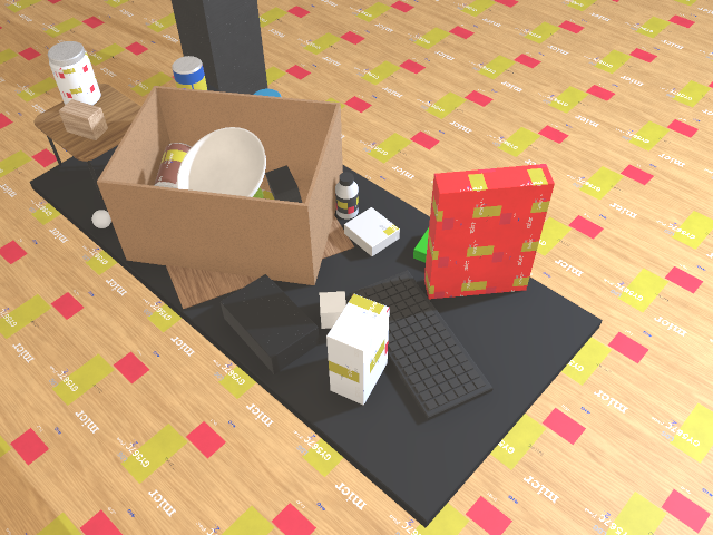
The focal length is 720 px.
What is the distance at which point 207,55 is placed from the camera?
2790 millimetres

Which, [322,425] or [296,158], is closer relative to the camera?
[322,425]

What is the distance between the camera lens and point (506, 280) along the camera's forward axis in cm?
138.5

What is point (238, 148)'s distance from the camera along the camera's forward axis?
1441 mm

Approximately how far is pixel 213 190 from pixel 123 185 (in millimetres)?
190

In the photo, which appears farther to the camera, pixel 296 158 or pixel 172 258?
pixel 296 158

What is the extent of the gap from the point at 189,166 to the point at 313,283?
0.344 metres

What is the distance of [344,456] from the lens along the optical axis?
121.1 cm

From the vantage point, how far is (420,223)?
1.536 metres

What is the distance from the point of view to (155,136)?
152.5 centimetres

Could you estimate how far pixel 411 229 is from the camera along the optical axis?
1.526 metres

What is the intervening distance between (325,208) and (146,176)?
0.394 meters

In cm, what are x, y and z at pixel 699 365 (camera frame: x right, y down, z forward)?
(110.0, 31.3, 236.9)

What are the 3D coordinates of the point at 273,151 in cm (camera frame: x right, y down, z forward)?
(-18.2, -25.5, 157.4)

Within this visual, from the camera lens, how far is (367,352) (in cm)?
115.1

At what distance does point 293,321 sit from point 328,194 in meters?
0.289

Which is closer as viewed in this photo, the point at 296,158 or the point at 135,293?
the point at 296,158
